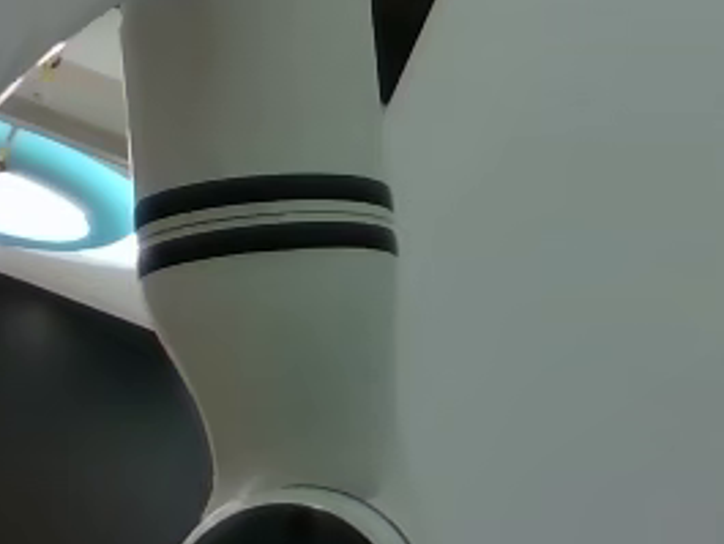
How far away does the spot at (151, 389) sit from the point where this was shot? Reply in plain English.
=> The depth is 347.2cm.
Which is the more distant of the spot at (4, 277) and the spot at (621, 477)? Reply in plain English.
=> The spot at (4, 277) is the more distant one.
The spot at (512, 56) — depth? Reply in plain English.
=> It's about 81.8cm away.
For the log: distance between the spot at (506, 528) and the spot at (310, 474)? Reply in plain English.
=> Around 31.5cm.
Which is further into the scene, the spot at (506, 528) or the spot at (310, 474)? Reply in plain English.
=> The more distant is the spot at (506, 528).
